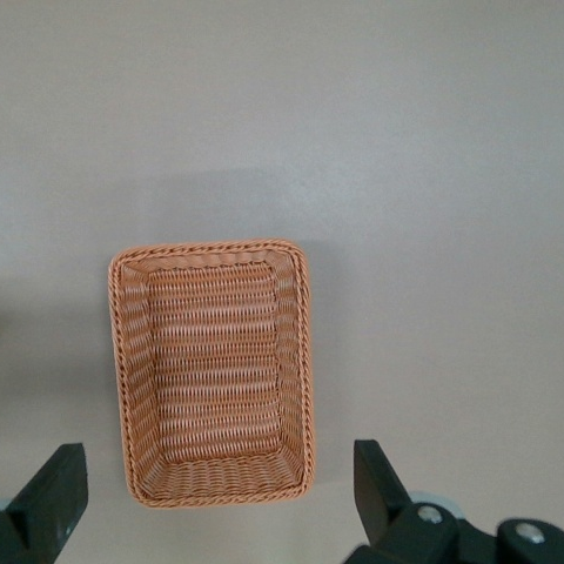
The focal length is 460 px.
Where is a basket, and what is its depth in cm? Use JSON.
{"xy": [213, 326], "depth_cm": 61.7}
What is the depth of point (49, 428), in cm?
63.2
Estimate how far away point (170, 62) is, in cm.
57.7
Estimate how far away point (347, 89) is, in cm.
58.3
